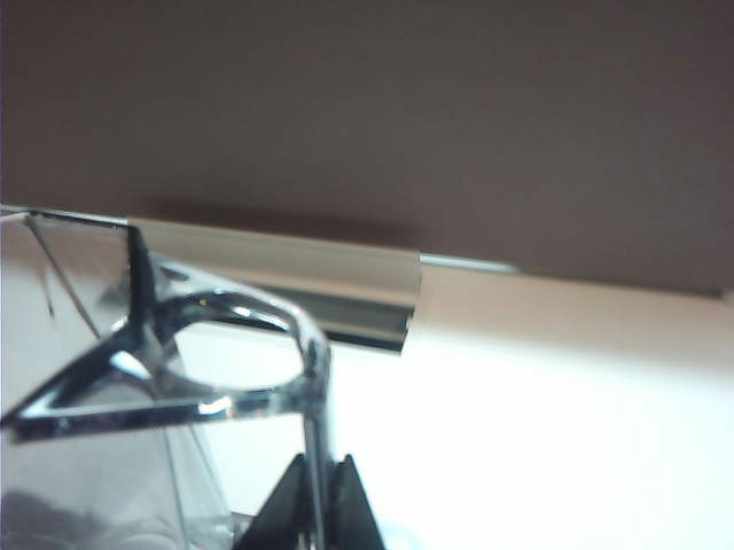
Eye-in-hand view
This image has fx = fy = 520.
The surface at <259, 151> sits 54 cm from the camera.
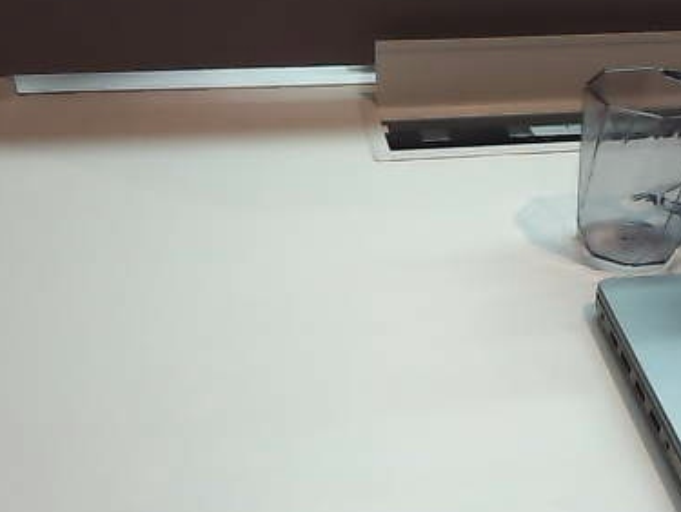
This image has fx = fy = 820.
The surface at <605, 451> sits 38 cm from the camera.
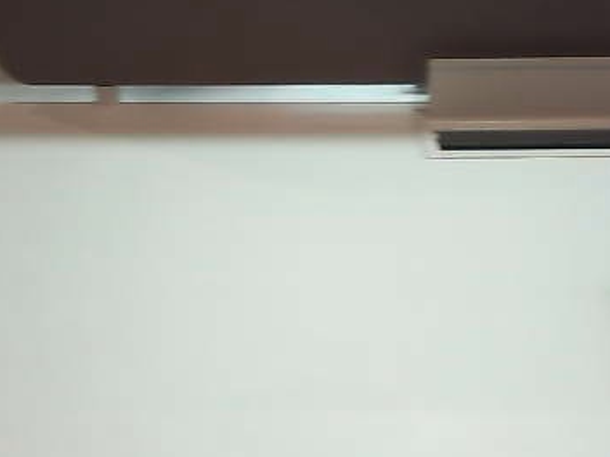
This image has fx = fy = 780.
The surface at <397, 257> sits 50 cm from the camera.
